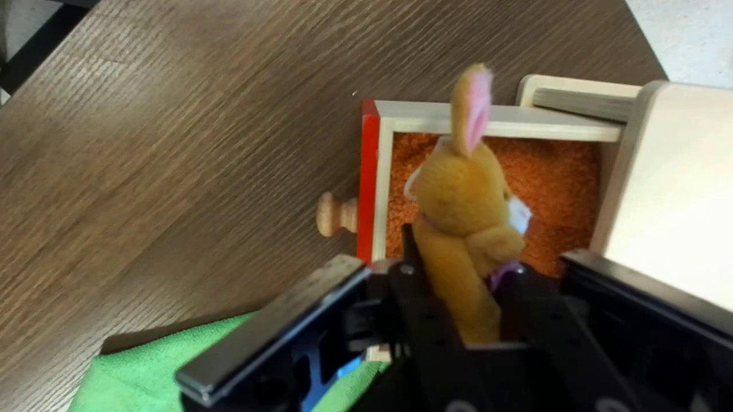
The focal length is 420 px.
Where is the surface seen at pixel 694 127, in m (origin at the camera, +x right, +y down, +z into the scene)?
(0.120, -0.030, 0.154)

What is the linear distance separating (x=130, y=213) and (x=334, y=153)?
0.420 feet

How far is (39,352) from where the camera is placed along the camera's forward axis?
279mm

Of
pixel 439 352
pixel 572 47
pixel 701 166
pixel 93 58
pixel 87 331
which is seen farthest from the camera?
pixel 87 331

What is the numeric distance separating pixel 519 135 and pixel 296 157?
0.132m

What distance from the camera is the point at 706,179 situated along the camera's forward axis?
0.525 ft

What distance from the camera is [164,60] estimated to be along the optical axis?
0.227m

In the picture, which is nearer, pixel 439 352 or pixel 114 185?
pixel 439 352

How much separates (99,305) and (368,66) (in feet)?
0.745

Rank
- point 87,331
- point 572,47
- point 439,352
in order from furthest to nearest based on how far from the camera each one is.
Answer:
1. point 87,331
2. point 572,47
3. point 439,352

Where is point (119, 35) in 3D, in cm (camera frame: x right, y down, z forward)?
(-13.0, -9.1, 22.1)

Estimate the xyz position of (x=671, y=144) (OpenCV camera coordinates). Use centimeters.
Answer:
(11.3, -2.4, 15.7)

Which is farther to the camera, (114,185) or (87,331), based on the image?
(87,331)

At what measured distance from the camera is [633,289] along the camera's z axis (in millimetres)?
110

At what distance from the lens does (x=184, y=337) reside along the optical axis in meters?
0.276

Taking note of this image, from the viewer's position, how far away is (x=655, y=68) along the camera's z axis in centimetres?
25.4

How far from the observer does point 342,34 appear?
23.2 centimetres

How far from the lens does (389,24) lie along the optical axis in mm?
232

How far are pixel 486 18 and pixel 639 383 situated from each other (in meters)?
0.199

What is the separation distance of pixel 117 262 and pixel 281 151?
12.6cm

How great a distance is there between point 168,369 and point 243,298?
6.9 cm

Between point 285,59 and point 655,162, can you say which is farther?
point 285,59

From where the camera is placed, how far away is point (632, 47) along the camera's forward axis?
0.248 meters
